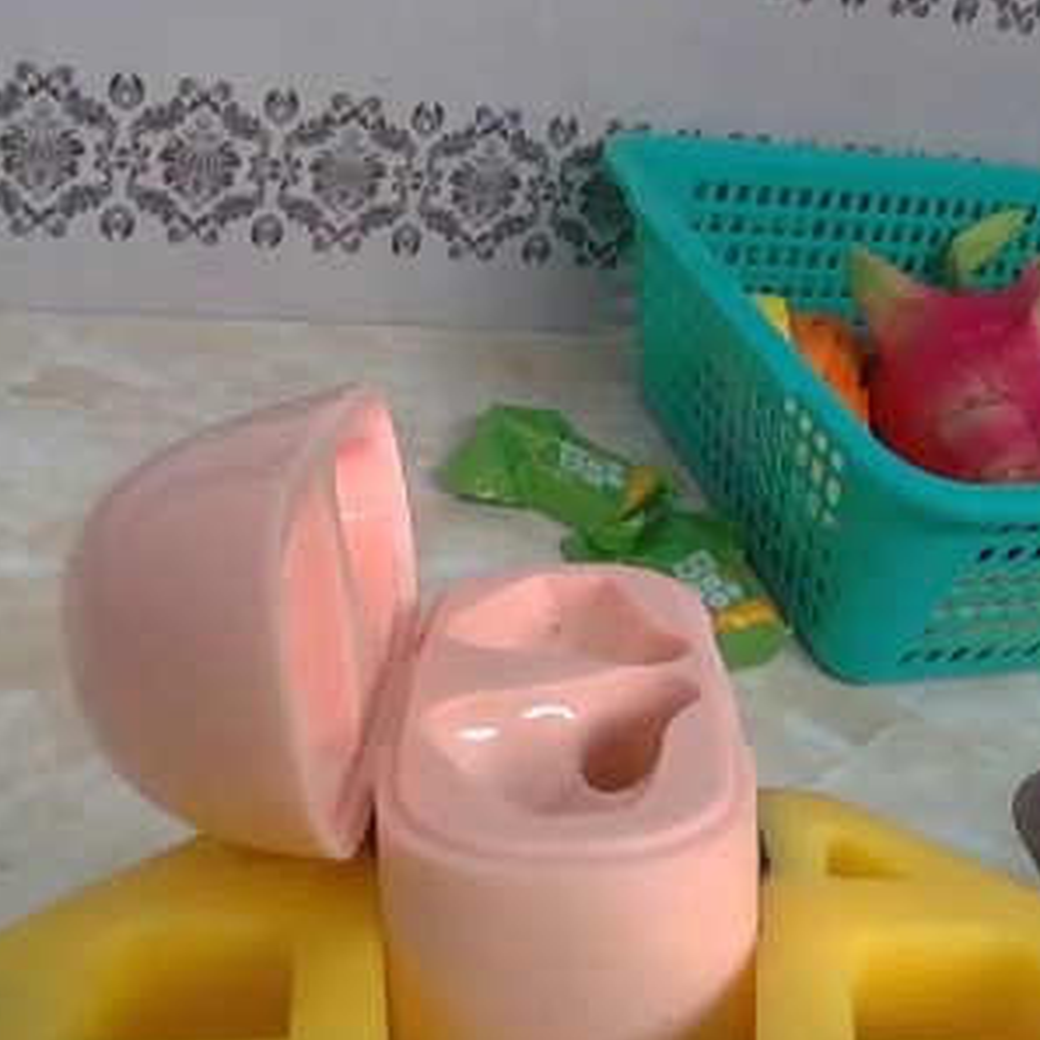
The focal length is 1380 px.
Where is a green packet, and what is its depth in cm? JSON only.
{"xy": [523, 456], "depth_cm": 52.0}
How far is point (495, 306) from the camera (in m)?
0.629
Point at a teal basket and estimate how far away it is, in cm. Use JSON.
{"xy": [912, 572], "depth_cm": 42.0}
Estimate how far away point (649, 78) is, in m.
0.593
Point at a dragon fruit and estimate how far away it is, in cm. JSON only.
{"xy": [1003, 386], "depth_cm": 49.8}
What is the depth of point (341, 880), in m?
0.074
